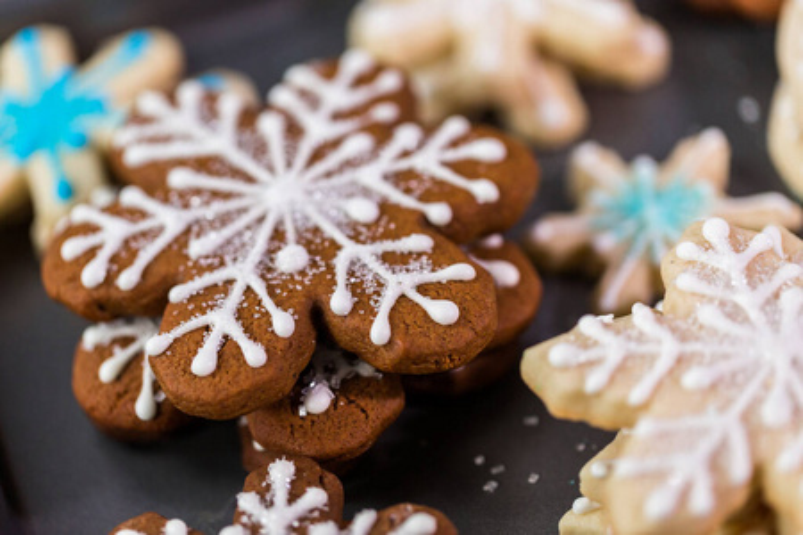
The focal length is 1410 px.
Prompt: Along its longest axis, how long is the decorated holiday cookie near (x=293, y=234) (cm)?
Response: 8.9 cm

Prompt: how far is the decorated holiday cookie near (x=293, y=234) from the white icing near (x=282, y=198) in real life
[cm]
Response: 1.0 cm

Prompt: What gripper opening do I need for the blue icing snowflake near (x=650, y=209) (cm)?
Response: 2.5 cm

